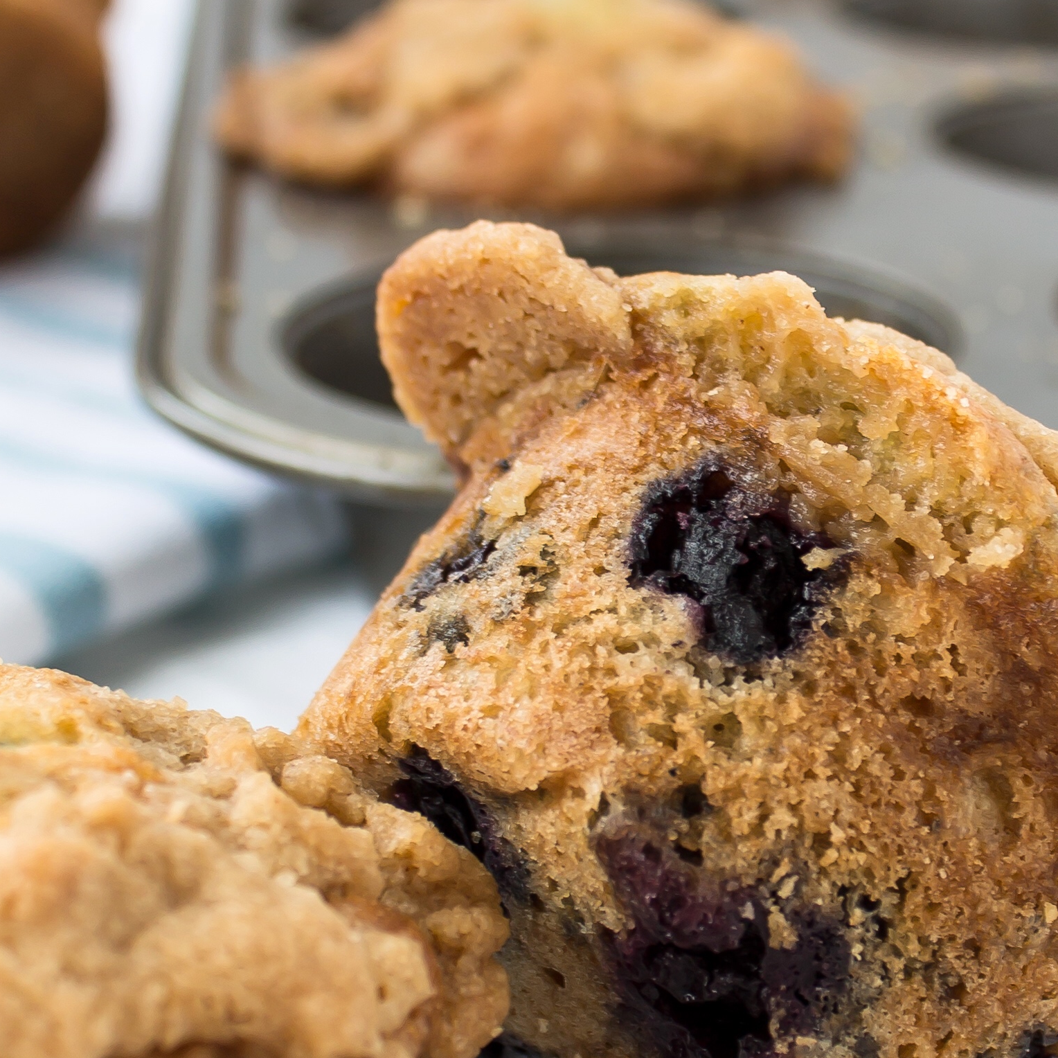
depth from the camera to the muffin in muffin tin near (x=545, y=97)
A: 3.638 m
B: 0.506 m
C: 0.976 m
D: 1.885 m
B
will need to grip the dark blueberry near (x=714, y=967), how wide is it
0.016 m
